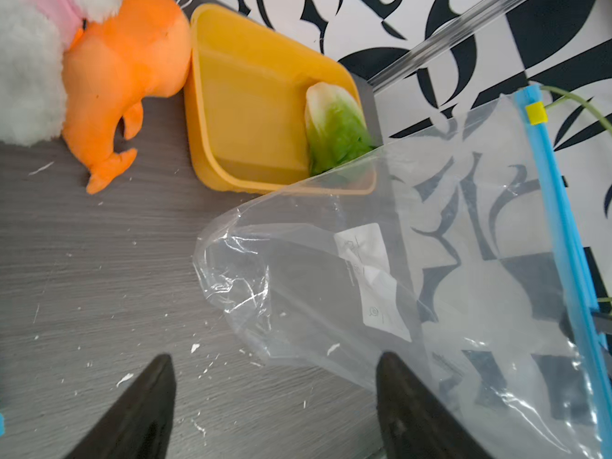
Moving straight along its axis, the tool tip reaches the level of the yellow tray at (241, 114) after seventeen inches.
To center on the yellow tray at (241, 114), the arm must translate left.
